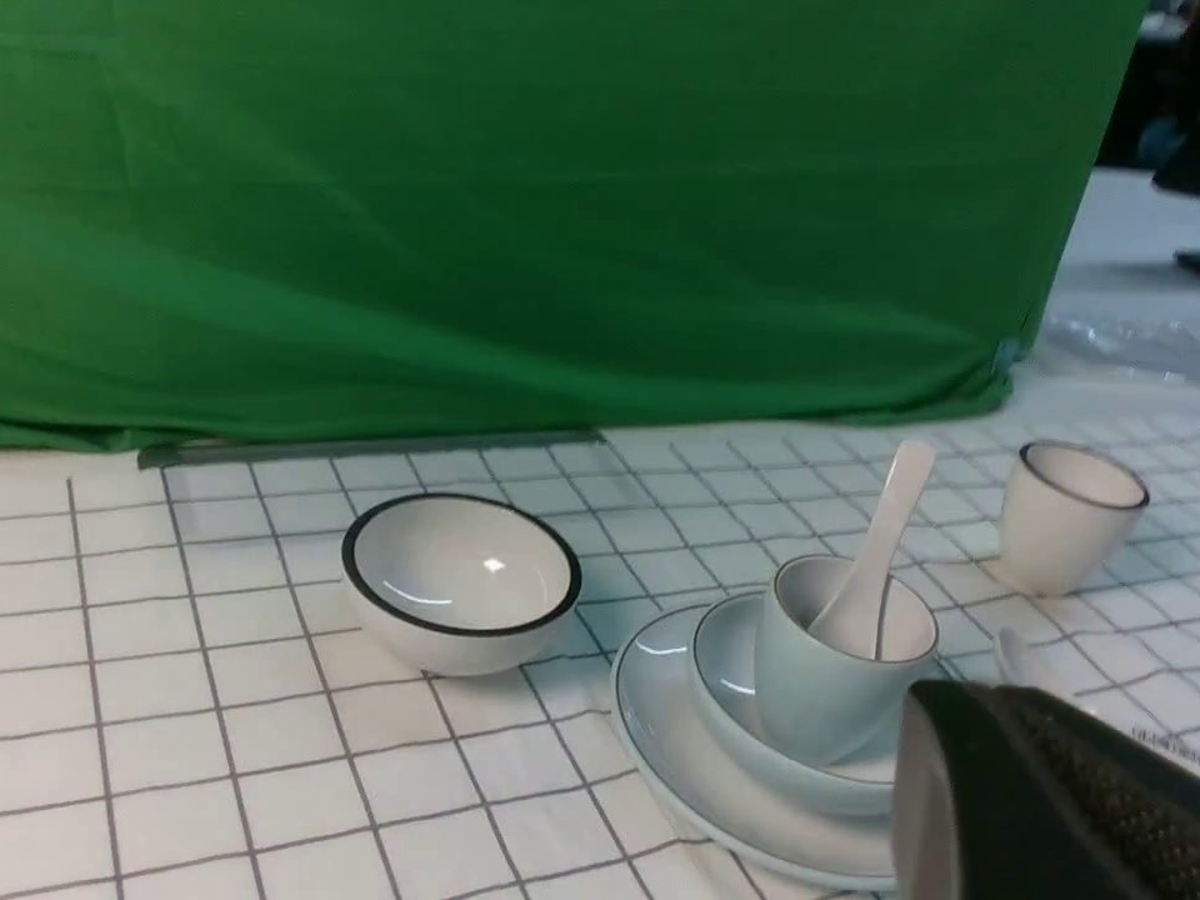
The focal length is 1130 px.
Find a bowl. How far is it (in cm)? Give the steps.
Location: (460, 566)
Edges: (348, 584), (580, 584)
Apparent span = 580 - 348 = 232 px
Real span ≈ 10.7 cm
Depth = focal length · real span / apparent span = 1130 · 10.7 / 232 = 52.1 cm
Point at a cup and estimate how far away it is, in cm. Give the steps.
Location: (1076, 495)
Edges: (1040, 596), (1094, 450)
Apparent span = √((1094 - 1040)² + (596 - 450)²) = 156 px
Real span ≈ 9.6 cm
Depth = focal length · real span / apparent span = 1130 · 9.6 / 156 = 69.5 cm
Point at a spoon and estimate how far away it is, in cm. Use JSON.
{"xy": [849, 620], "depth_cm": 51.0}
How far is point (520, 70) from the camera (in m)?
0.641
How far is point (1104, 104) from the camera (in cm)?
83.1
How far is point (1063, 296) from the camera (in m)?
1.256
